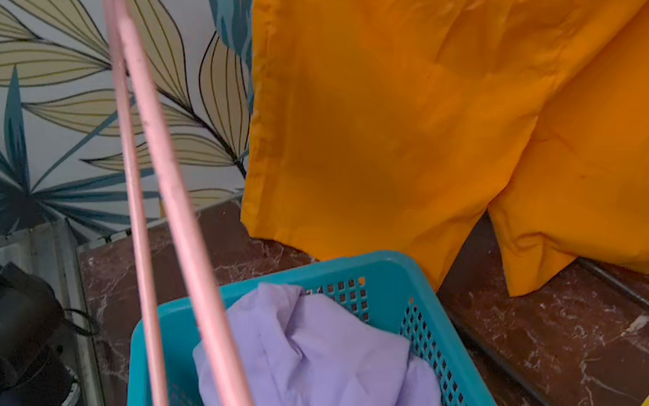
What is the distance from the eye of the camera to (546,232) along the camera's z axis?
0.52 meters

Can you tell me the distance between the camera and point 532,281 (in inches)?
20.88

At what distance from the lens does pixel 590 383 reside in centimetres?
43.8

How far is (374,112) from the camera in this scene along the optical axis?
0.53 meters

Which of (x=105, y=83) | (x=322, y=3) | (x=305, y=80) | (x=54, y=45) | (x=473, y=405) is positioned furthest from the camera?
(x=105, y=83)

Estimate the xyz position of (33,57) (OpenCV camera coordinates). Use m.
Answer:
(-0.346, -0.156, 0.630)

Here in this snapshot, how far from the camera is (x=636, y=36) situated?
0.44 metres

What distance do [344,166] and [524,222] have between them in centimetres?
21.6

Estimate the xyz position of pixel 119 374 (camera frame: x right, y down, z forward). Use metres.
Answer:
(-0.218, 0.174, 0.504)

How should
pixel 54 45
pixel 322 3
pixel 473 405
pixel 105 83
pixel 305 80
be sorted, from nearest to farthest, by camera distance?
1. pixel 473 405
2. pixel 322 3
3. pixel 305 80
4. pixel 54 45
5. pixel 105 83

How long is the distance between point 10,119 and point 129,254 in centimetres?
20.6

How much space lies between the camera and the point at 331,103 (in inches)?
21.35

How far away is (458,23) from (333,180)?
21.4 cm

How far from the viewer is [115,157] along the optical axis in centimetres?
72.4

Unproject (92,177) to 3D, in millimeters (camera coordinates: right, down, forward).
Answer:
(-331, -28, 723)

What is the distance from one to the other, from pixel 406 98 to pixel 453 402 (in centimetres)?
29.5

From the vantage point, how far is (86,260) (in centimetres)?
65.8

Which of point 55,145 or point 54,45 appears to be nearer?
point 54,45

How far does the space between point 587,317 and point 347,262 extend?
288 millimetres

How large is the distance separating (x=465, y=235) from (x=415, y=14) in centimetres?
22.3

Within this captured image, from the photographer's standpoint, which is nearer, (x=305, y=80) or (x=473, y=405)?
(x=473, y=405)

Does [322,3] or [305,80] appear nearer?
[322,3]

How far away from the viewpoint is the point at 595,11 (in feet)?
1.36
